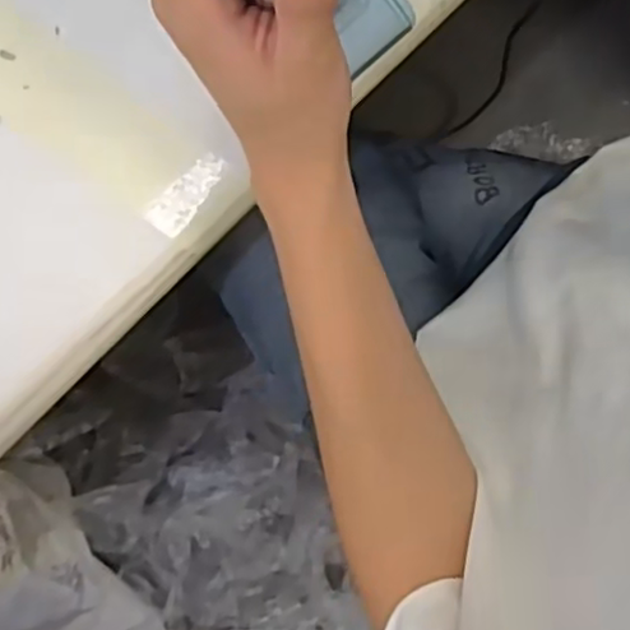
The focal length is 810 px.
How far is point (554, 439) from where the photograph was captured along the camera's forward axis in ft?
1.386

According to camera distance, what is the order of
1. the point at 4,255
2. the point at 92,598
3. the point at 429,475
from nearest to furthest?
1. the point at 429,475
2. the point at 4,255
3. the point at 92,598

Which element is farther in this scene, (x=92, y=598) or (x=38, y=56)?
(x=92, y=598)

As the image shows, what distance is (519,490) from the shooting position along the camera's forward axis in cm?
41.4

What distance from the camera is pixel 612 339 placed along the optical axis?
0.426 metres

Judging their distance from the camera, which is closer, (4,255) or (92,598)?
(4,255)

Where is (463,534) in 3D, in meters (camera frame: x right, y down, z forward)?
(0.071, 0.101, 0.387)

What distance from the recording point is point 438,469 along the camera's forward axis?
38.9 cm

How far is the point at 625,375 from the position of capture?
0.401 m

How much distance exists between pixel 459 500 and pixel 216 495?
81.0cm

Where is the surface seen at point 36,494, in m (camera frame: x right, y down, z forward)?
(-0.336, 0.215, 1.151)

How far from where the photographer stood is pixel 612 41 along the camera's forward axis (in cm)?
109.0

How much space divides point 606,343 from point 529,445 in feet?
0.226

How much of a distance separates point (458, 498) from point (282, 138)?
0.193 m

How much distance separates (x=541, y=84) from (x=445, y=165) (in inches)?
21.77

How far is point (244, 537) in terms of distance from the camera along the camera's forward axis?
1.169 meters

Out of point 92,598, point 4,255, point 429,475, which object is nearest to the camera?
point 429,475

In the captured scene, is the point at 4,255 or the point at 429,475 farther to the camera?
the point at 4,255

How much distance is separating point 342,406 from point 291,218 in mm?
88

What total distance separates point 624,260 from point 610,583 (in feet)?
0.645

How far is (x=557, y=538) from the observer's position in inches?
14.56

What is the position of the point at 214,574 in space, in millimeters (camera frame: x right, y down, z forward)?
(-118, 331, 1166)

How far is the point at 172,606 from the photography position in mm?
1168
